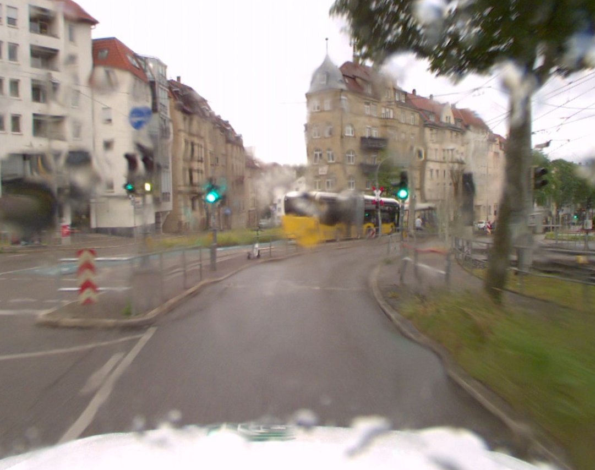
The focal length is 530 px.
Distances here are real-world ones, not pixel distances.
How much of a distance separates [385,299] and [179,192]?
2203 inches

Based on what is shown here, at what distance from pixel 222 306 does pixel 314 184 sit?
60198mm

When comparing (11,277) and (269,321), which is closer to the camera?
(269,321)

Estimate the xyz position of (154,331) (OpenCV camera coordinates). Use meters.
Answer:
(-1.94, 1.27, 7.00)

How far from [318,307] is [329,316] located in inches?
31.3

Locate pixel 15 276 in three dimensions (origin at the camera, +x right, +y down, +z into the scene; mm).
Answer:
(-8280, 1192, 14770)

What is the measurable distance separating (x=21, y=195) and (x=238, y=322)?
40376mm

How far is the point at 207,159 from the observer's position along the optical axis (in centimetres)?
7789

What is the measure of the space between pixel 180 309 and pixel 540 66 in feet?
20.9

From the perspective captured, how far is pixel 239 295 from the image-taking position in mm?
10979

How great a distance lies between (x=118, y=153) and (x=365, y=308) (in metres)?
42.1

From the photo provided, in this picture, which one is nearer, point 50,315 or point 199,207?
point 50,315

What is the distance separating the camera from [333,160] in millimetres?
67664

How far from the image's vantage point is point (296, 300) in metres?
10.1

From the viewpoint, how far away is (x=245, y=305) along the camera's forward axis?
372 inches

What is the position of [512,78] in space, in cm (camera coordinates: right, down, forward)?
(265, -194, 700)

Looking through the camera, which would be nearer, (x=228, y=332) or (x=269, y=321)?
(x=228, y=332)

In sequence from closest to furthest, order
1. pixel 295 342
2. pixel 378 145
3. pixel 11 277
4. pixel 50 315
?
pixel 295 342, pixel 50 315, pixel 11 277, pixel 378 145

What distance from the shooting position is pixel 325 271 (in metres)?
17.2

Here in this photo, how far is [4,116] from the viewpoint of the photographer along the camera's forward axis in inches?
1540

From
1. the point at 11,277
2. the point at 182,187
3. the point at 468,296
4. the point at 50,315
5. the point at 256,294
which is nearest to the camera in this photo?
the point at 468,296

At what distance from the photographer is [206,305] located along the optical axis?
31.3 feet

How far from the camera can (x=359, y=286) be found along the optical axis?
12447mm
